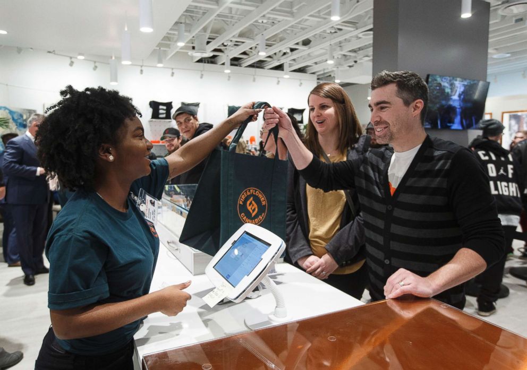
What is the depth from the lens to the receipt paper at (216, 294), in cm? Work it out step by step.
Opposite edges: (208, 306), (231, 286)
Physical span across the line of sight ≈ 9.2 cm
Apparent span = √((231 - 208)² + (306 - 286)²) = 30 px
Focal length ≈ 370 px
Distance = focal length · physical span / apparent span = 370 · 9.2 / 30 = 113.5 cm
